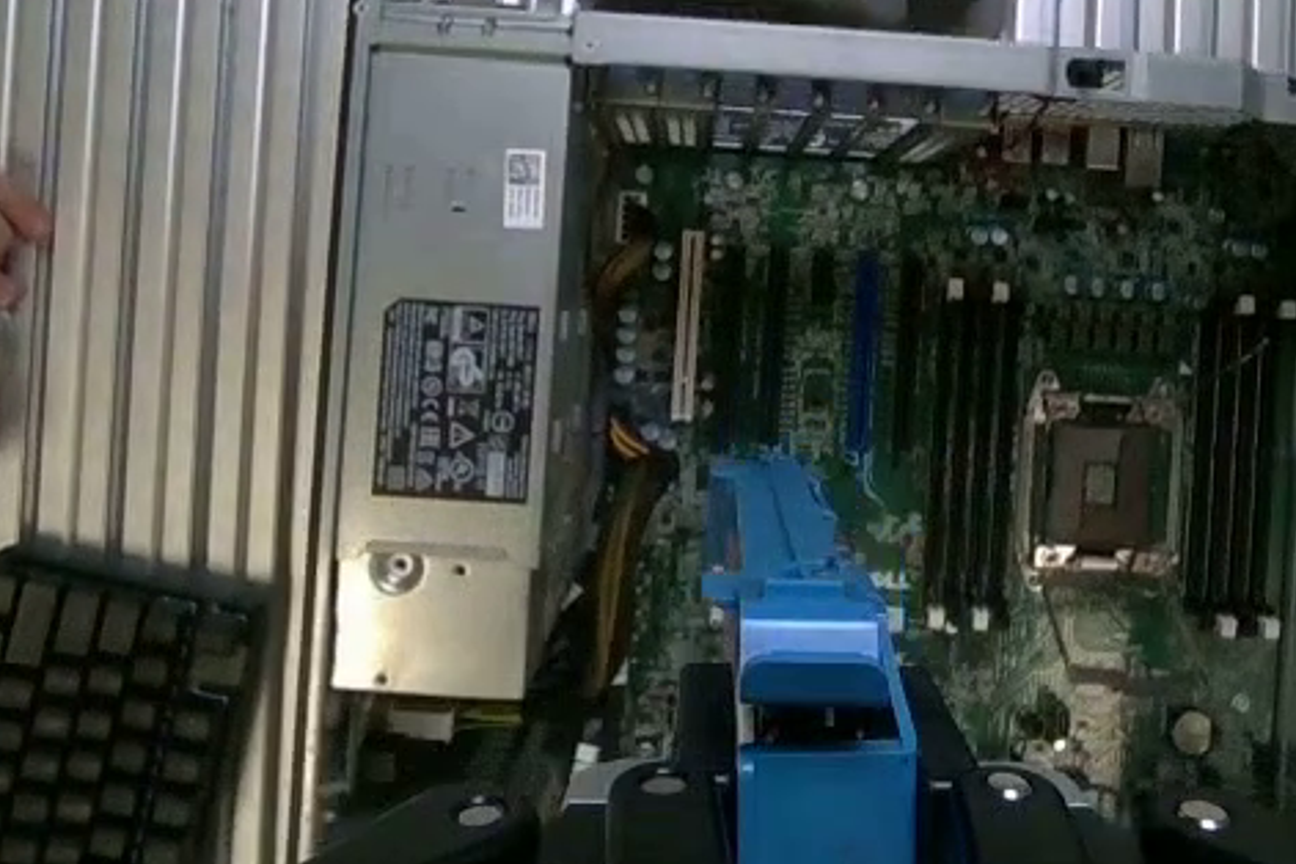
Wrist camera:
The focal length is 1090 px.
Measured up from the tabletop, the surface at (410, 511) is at 165mm.
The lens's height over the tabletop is 520mm.
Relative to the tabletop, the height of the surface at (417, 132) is 167mm.
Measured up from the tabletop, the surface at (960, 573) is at 22mm.
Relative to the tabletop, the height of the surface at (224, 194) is 0mm.
